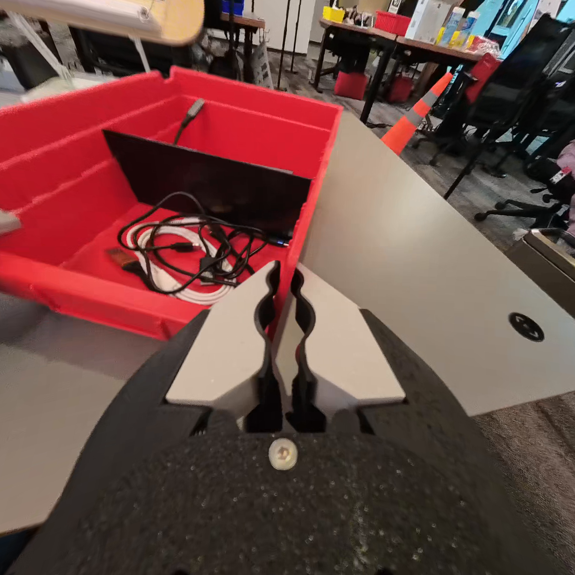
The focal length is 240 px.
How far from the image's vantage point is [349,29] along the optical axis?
2990 millimetres

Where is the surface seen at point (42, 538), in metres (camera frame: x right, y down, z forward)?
(-0.043, 0.044, 0.042)

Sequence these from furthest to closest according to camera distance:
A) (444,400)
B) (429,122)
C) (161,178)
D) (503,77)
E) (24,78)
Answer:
(429,122) > (503,77) > (24,78) > (161,178) > (444,400)

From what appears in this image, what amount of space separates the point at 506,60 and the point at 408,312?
278.6 centimetres

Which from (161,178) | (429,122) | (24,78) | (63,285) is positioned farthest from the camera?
(429,122)

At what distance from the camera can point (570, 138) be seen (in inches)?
55.17

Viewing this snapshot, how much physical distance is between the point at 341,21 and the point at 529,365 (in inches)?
189.91

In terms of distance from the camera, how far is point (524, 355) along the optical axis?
0.748ft

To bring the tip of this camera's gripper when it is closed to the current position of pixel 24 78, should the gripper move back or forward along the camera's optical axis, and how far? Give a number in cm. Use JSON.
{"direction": "forward", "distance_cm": 25.6}

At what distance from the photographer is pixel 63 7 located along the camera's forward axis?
0.299 meters

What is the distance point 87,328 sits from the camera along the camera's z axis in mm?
179

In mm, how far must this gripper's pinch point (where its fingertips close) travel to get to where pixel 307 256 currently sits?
122

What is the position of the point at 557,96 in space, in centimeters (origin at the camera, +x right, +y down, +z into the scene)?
(246.5, -174.1, 220.0)

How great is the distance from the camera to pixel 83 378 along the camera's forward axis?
15.8cm

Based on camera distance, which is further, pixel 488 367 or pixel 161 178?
pixel 161 178

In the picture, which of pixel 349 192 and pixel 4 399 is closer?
pixel 4 399

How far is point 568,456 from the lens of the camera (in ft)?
2.734

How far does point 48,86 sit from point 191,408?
0.681 metres

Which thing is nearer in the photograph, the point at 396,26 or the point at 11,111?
the point at 11,111

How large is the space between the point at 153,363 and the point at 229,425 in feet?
0.107

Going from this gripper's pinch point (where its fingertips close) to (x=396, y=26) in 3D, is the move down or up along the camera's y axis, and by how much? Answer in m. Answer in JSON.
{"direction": "up", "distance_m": 2.140}

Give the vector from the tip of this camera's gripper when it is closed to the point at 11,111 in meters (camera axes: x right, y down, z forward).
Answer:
(-0.181, -0.101, 0.007)

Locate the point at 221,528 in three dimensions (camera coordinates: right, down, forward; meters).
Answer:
(-0.011, 0.040, 0.040)

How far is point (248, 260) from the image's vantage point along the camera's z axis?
8.90 inches

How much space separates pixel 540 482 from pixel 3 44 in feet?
5.406

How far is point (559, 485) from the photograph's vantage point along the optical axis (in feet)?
2.526

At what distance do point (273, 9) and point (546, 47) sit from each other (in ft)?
16.173
